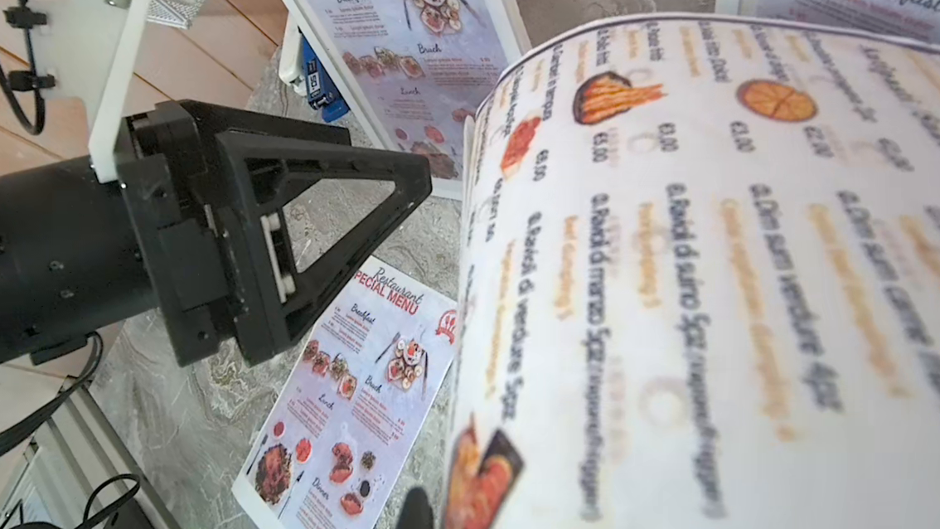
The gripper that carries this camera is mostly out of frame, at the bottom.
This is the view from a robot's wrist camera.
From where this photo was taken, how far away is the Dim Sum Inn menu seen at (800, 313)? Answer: 82 millimeters
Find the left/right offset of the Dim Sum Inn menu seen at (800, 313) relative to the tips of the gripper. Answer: right: 52 millimeters
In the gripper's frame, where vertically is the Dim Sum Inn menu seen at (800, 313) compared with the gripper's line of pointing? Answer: up: 38 millimeters
